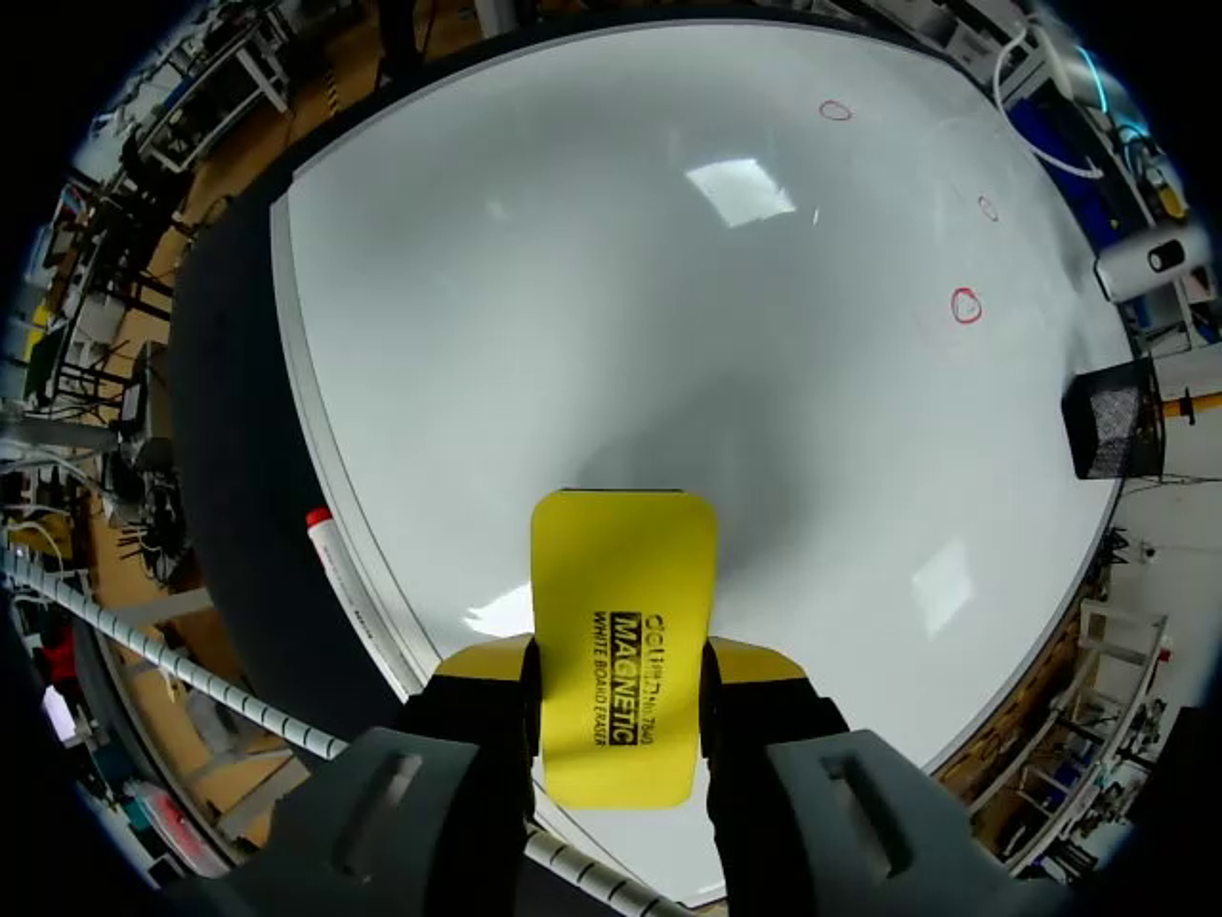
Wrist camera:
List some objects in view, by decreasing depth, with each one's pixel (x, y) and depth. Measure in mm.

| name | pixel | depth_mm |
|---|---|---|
| whiteboard | [812, 285] | 160 |
| red and white marker | [323, 530] | 148 |

